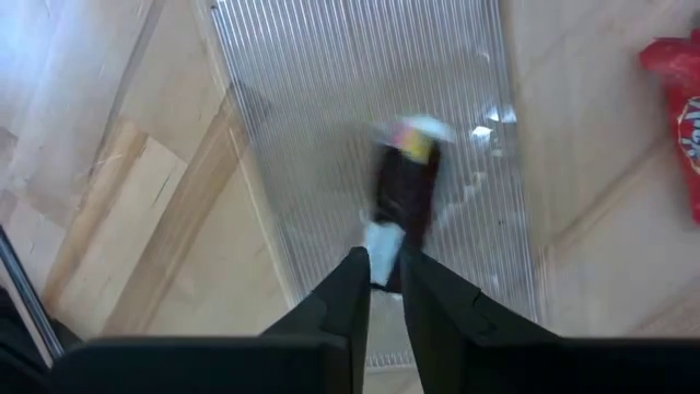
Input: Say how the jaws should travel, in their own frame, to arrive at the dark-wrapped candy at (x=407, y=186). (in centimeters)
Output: For the tool tip to get to the dark-wrapped candy at (x=407, y=186), move it 1.4 cm right, 0.7 cm up and 5.3 cm forward.
